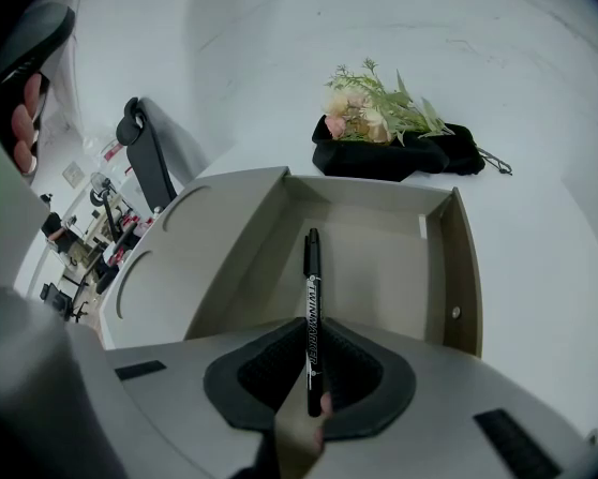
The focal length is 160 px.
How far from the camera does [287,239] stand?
0.558ft

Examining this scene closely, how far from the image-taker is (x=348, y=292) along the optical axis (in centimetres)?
12.3

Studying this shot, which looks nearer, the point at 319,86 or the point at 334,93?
the point at 334,93

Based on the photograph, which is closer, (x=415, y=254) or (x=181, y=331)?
(x=181, y=331)

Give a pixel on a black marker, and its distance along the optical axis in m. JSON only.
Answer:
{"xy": [310, 310], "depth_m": 0.113}

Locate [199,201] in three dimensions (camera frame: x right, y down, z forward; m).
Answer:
(-0.126, -0.047, 0.187)

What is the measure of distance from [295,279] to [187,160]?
91.1cm

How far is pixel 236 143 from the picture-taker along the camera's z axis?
48.8 centimetres

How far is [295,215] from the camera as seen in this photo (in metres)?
0.186

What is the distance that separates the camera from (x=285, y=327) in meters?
0.094

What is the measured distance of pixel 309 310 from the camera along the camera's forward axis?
11.3cm

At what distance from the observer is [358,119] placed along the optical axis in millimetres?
193

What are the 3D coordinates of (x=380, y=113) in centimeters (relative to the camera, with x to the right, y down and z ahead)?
(11.3, -18.0, 17.5)

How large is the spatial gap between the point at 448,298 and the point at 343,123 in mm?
259

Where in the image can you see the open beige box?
[463, 278]

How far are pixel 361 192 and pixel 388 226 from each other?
0.142ft

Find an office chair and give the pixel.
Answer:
(146, 154)

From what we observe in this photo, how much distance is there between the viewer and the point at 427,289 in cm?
10.1

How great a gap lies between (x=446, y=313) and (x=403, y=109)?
27.5 centimetres

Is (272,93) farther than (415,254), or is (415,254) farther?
(272,93)
